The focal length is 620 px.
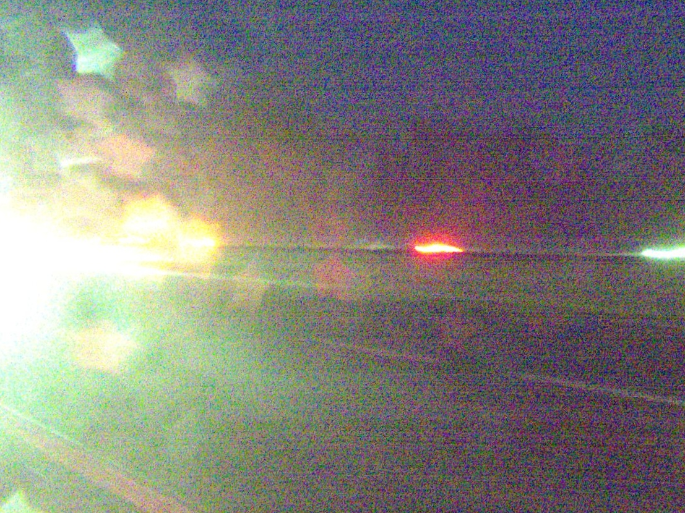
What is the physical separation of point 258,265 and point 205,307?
473 cm

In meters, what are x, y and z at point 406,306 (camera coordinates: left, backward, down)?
(-1.15, -11.00, 0.87)

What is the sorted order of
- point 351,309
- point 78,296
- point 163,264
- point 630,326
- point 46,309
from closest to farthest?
point 630,326 → point 351,309 → point 46,309 → point 78,296 → point 163,264

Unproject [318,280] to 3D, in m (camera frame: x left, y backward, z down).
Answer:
(0.54, -14.62, 0.54)

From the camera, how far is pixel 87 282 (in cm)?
1834

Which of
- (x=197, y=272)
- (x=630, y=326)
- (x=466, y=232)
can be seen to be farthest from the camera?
(x=466, y=232)

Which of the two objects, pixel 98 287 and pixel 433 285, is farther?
pixel 98 287

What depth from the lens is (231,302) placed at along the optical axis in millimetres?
12328

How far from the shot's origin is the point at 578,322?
390 inches

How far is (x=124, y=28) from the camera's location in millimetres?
1252

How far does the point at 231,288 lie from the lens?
15.3 m

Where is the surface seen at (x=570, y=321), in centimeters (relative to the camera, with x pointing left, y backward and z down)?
(-363, -973, 101)

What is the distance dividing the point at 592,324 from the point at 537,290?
124 centimetres

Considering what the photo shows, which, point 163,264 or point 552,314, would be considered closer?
point 552,314

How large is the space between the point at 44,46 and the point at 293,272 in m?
14.1

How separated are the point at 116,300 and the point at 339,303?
4.87m

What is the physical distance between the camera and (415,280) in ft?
41.9

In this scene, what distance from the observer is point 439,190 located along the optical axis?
7889cm

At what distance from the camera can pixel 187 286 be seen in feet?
52.9

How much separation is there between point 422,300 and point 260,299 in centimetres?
327

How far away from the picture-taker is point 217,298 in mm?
13364

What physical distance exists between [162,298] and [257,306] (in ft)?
8.98

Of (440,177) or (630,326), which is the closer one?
(630,326)
